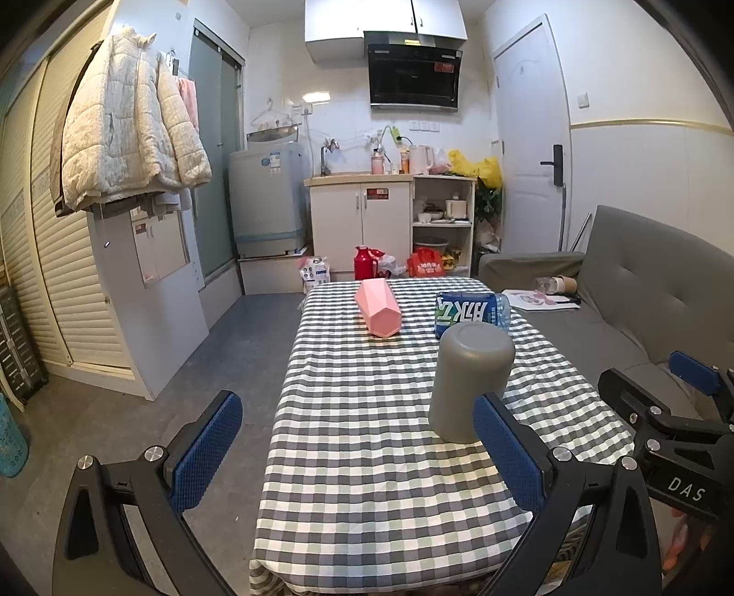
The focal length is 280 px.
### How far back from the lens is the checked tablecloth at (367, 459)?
Close to 23.2 cm.

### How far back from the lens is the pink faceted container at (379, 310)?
Close to 40.4 cm.

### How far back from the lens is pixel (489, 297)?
Close to 37.4 cm.

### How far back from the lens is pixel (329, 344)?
Close to 41.4 cm.

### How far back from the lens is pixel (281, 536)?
Close to 16.0 cm.

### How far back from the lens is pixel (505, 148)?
Close to 176.5 cm.

